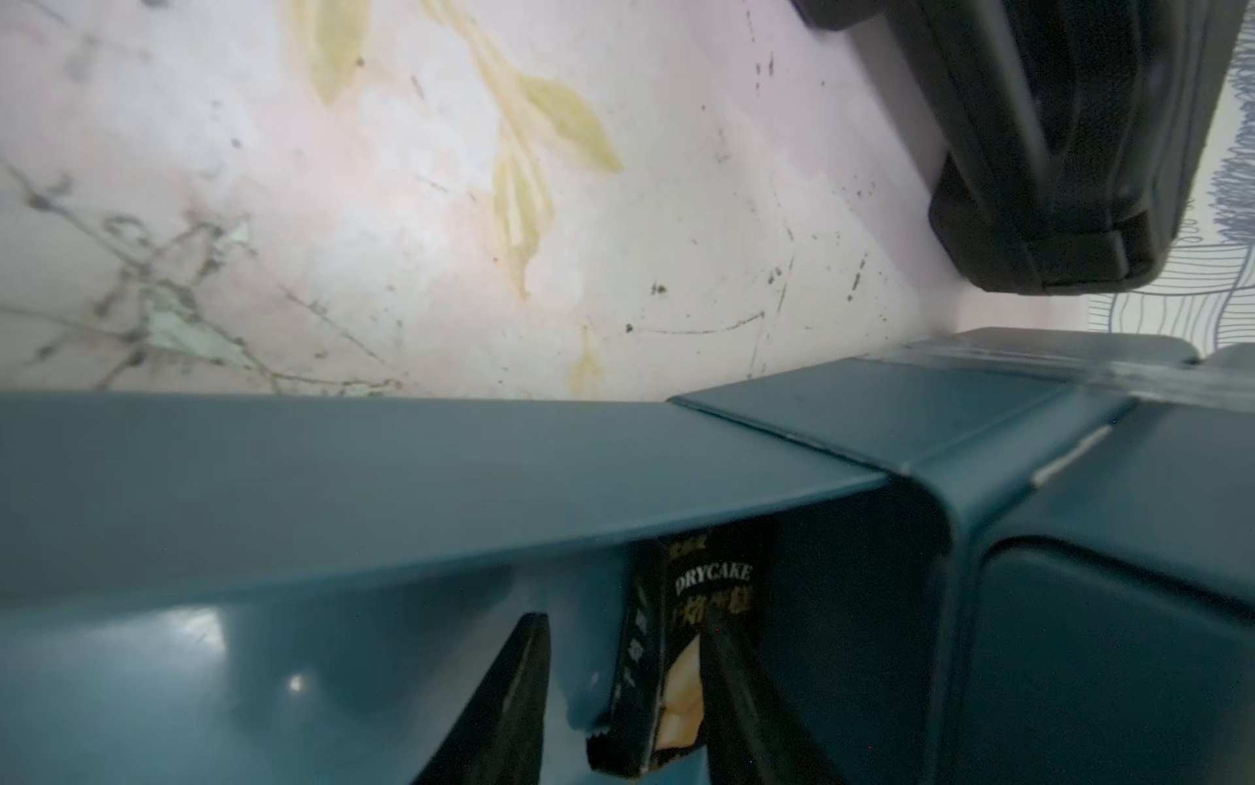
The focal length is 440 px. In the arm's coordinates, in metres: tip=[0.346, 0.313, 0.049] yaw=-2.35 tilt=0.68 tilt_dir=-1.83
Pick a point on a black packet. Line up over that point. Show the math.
Black packet: at (695, 570)
Spot straight below the gripper: (568, 579)
Offset right in the image: about 0.028 m
Offset up in the image: about 0.002 m
Image right, in the arm's axes = (cos(yaw), sin(yaw)) = (cos(-2.35), sin(-2.35)) = (-0.703, -0.711)
Image up, in the arm's axes = (-sin(yaw), cos(yaw)) = (0.711, -0.703)
Move = offset right * image right + offset up * image up = 0.028 * (-0.703, -0.711) + 0.002 * (0.711, -0.703) = (-0.018, -0.021) m
Goal = tip + move = (0.346, 0.313) + (-0.018, -0.021) = (0.328, 0.292) m
Distance to move = sqrt((-0.018)^2 + (-0.021)^2) = 0.028 m
Lined up already (within 0.02 m)? 0.028 >= 0.02, so no
